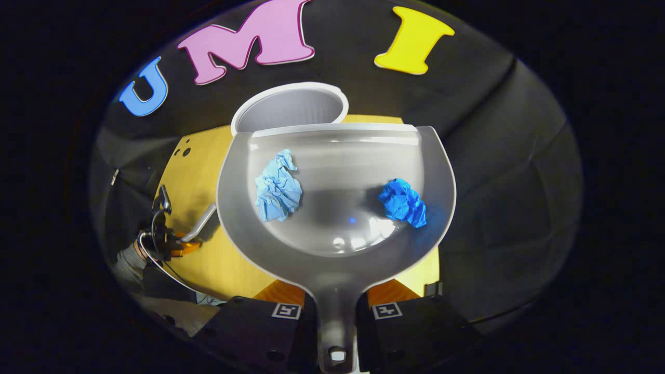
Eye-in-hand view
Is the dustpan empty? No, it isn't.
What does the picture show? A gripper holds a grey dustpan with two crumpled blue wads in it above a yellowish table, with colourful letters on a dark backdrop behind.
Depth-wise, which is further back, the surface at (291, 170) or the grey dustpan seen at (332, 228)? surface at (291, 170)
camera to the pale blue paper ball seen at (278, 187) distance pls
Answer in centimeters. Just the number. 16.2
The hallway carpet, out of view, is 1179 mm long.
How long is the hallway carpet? 1179 mm
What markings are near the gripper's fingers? There are small black-and-white square markers, one on each side of the handle.
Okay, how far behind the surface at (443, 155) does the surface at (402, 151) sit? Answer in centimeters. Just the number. 2.8
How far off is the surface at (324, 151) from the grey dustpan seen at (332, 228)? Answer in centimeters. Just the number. 8.6
